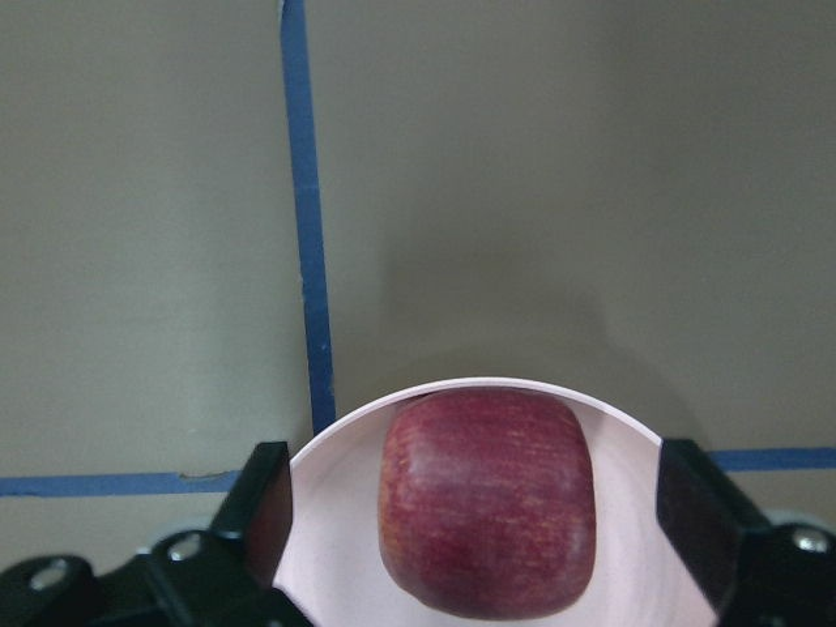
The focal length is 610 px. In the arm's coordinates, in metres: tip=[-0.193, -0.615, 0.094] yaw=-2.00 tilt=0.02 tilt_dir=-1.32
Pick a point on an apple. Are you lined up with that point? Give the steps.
Apple: pixel (485, 503)
Where the gripper would land: (465, 411)
Gap right in the picture ~ 0.005 m
Gap up in the picture ~ -0.022 m
Picture right, in the arm's axes = (cos(yaw), sin(yaw)) = (cos(-2.00), sin(-2.00)) = (-0.416, -0.909)
Picture up, in the arm's axes = (-sin(yaw), cos(yaw)) = (0.909, -0.416)
Move = gap right * picture right + gap up * picture up = 0.005 * (-0.416, -0.909) + (-0.022) * (0.909, -0.416) = (-0.022, 0.005) m
Goal = tip + move = (-0.193, -0.615) + (-0.022, 0.005) = (-0.215, -0.610) m
Length of the move = sqrt((-0.022)**2 + 0.005**2) = 0.023 m
Lined up (within 0.02 m)? 0.023 >= 0.02, so no
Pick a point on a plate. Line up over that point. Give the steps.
Plate: pixel (614, 422)
Where the gripper would land: (465, 411)
Gap right in the picture ~ 0.058 m
Gap up in the picture ~ -0.018 m
Picture right, in the arm's axes = (cos(yaw), sin(yaw)) = (cos(-2.00), sin(-2.00)) = (-0.416, -0.909)
Picture up, in the arm's axes = (-sin(yaw), cos(yaw)) = (0.909, -0.416)
Move = gap right * picture right + gap up * picture up = 0.058 * (-0.416, -0.909) + (-0.018) * (0.909, -0.416) = (-0.040, -0.045) m
Goal = tip + move = (-0.193, -0.615) + (-0.040, -0.045) = (-0.233, -0.660) m
Length of the move = sqrt((-0.040)**2 + (-0.045)**2) = 0.060 m
Lined up before moving (within 0.02 m)? 0.060 >= 0.02, so no
